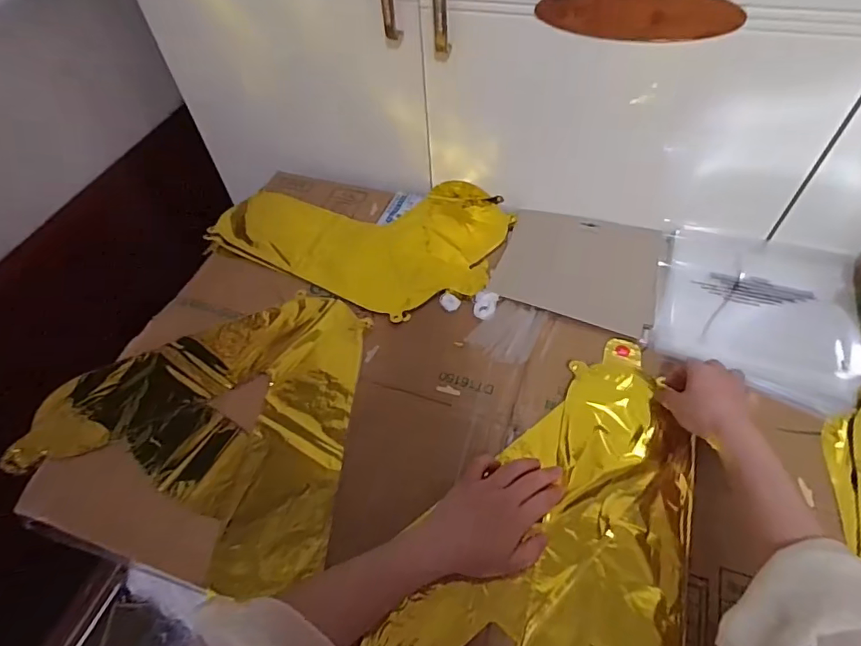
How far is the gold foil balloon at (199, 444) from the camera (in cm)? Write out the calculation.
Endpoints: (0, 458), (343, 458)
Actual span ≈ 38.5 cm
Span in the image = 343 − 0 = 343 px
Focal length ≈ 510 px
Distance = focal length × actual span ÷ span in the image = 510 × 38.5 ÷ 343 = 57.2 cm
